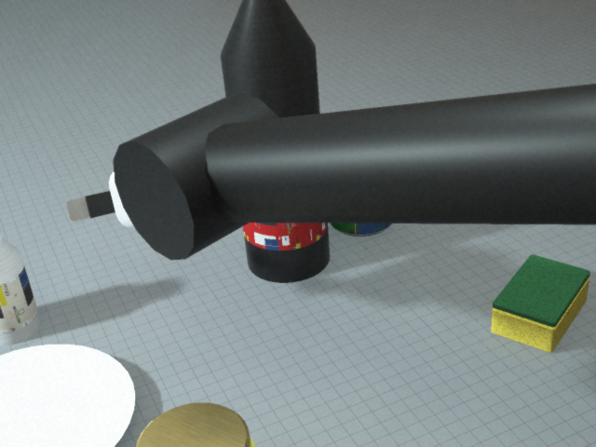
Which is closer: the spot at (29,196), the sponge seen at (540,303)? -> The sponge seen at (540,303).
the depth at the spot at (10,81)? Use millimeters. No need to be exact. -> 1412 mm.
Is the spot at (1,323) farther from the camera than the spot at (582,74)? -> No.
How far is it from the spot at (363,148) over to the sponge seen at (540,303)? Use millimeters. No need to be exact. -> 369 mm.
